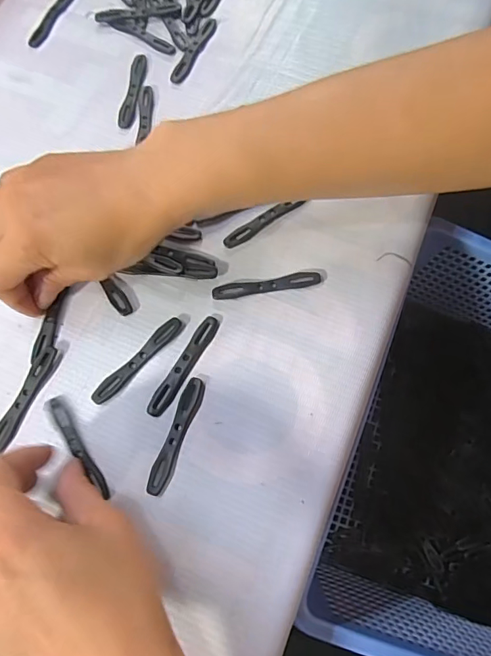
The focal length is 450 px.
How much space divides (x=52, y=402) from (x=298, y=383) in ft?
0.486

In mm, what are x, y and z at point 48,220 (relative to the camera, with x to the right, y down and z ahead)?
(-95, -51, 231)

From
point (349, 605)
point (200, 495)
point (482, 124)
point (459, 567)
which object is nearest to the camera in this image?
point (482, 124)

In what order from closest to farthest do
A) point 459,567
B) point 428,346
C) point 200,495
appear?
point 200,495
point 459,567
point 428,346

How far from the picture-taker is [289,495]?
244 millimetres

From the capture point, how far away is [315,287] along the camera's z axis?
0.941ft

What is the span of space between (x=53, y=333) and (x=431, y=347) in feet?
1.060

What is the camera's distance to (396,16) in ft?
1.198

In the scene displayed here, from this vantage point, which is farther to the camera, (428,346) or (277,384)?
(428,346)

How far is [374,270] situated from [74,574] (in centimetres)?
22.8

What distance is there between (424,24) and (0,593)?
0.455 m

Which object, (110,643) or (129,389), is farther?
(129,389)

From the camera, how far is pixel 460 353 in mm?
408

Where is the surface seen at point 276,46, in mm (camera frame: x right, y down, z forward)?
(26, -220, 361)

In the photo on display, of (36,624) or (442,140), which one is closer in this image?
(36,624)

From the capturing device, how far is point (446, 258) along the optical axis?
0.362 meters

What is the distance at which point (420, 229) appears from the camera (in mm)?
297

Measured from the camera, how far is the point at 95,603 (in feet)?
0.566

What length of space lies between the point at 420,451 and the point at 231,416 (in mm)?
217

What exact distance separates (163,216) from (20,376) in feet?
0.453

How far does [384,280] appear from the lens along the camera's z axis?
0.283 meters

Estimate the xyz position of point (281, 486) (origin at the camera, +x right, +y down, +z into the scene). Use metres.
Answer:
(0.021, 0.090, 0.247)

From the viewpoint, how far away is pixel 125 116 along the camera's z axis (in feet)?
1.140
